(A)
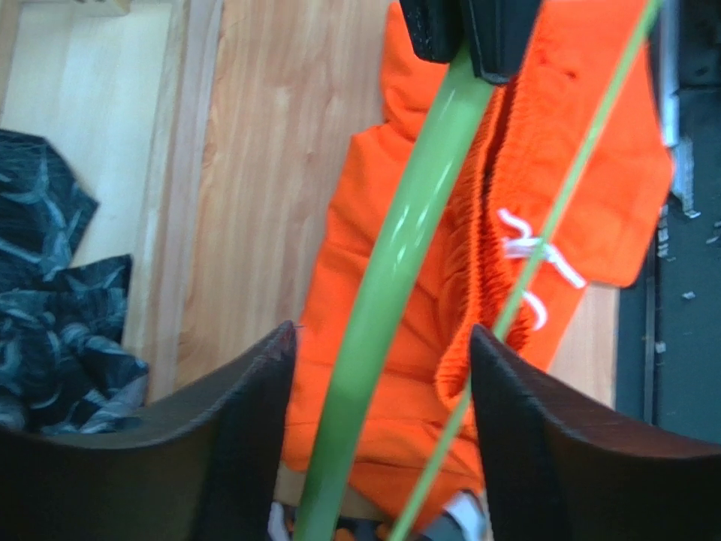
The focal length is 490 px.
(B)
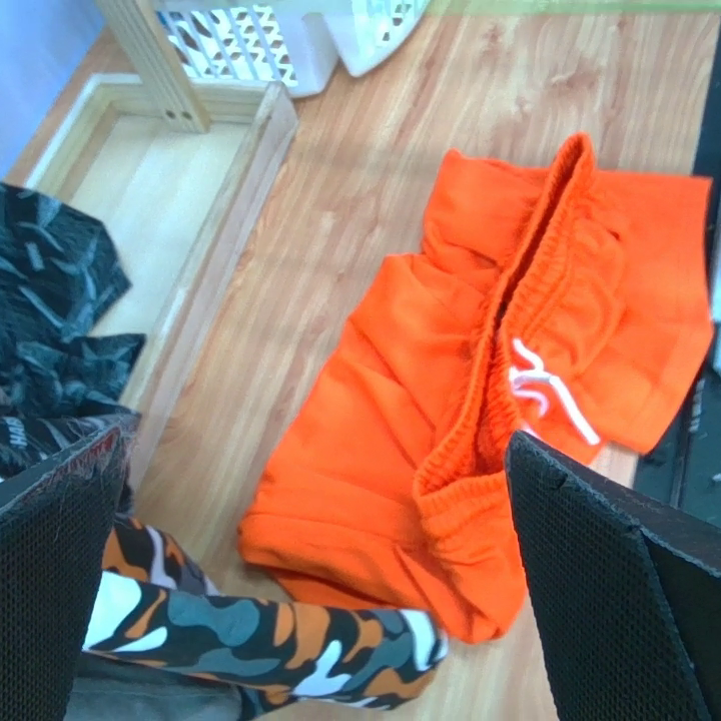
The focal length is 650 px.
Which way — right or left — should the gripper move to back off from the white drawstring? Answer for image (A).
left
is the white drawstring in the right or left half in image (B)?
right
